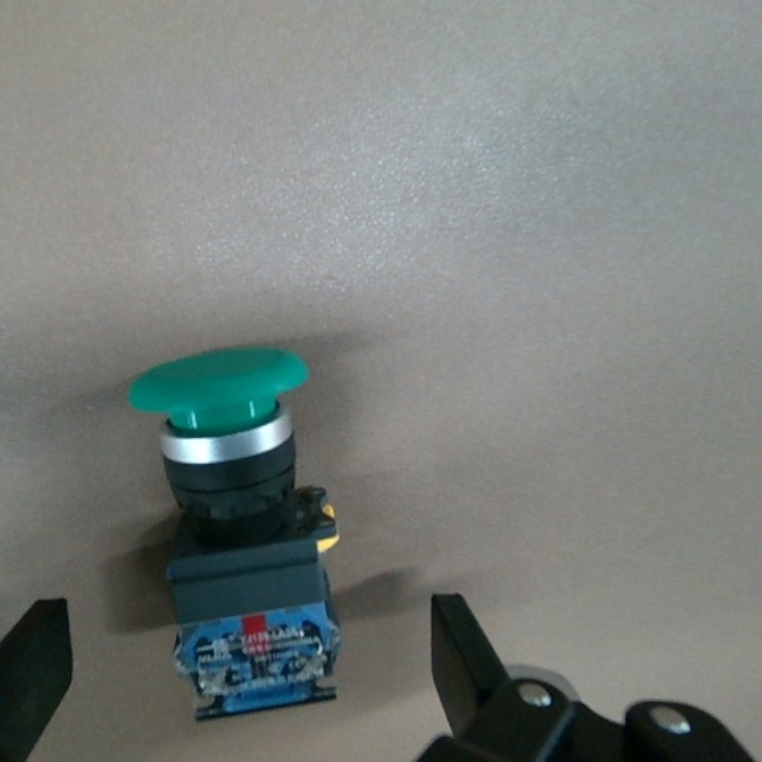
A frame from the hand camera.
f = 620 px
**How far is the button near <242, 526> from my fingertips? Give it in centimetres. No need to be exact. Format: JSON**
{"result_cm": 4}

